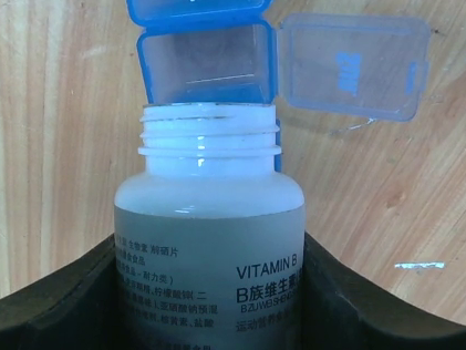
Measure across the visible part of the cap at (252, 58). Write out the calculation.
Physical span ≈ 7.8 cm
Opposite edges: (138, 51), (426, 70)
Span in pixels = √((426 − 138)² + (70 − 51)²) = 289 px
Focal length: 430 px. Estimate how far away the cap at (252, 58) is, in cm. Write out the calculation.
Distance from the camera = focal length × physical span ÷ span in pixels = 430 × 7.8 ÷ 289 = 11.6 cm
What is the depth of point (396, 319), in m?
0.073
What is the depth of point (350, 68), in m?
0.118
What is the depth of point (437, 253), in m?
0.209
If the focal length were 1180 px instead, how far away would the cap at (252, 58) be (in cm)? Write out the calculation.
Distance from the camera = focal length × physical span ÷ span in pixels = 1180 × 7.8 ÷ 289 = 31.8 cm
